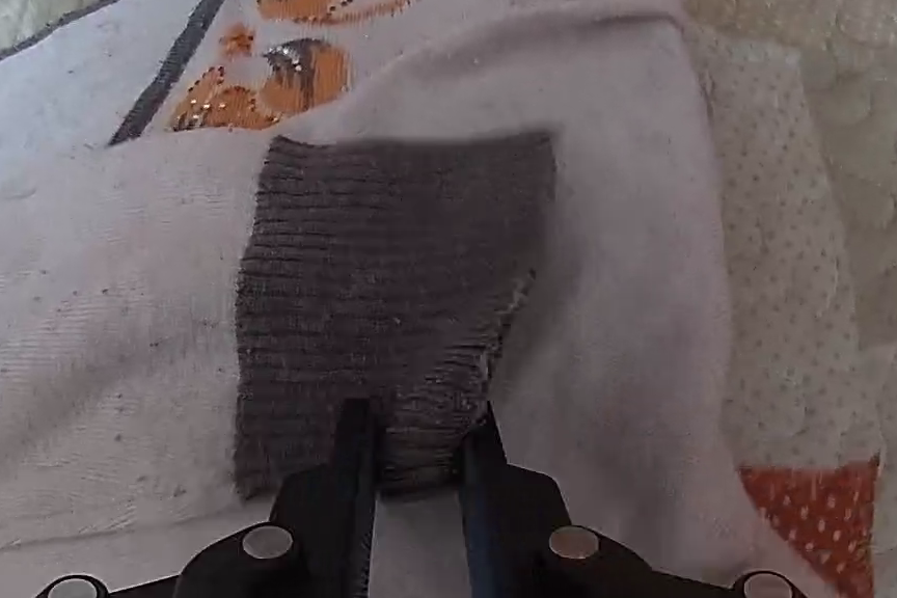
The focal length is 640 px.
need width of the dark grey ribbed cuff @ [390, 263]
Tell me briefly.
=> Roughly 2.3 in.
